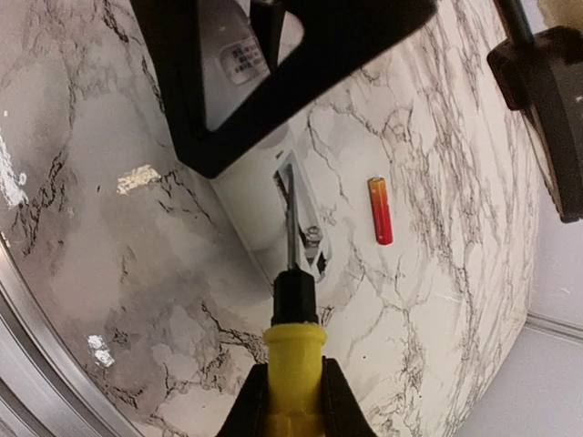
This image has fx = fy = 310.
For the spot at (320,159) and the spot at (70,320), which is farther from the camera? Answer in JSON.
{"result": "spot at (320,159)"}
Quick one: depth of the spot at (212,317)? In centimetres, please. Answer in JSON.
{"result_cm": 14}
Give me the range from the camera to the spot at (367,67). In centimetres, please. Answer in JSON.
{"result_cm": 18}
What is the range offset of the spot at (312,122) behind the spot at (214,227)? In centimetres, please. Answer in JSON.
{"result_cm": 2}
What is the depth value of the spot at (420,407)? In centimetres, please. Answer in JSON.
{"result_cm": 30}
Compute the norm of the vector from the spot at (212,317) to the spot at (320,159). In centimetres, please. Answer in JSON.
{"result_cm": 10}
